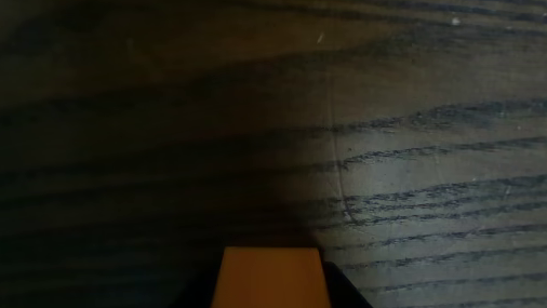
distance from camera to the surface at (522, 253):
10.2 centimetres.
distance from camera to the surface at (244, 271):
8.1 centimetres.
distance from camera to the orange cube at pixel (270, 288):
7.6 centimetres.
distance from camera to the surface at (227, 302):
7.1 centimetres.
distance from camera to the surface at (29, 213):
9.0 centimetres.
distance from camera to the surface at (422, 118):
9.1 centimetres.
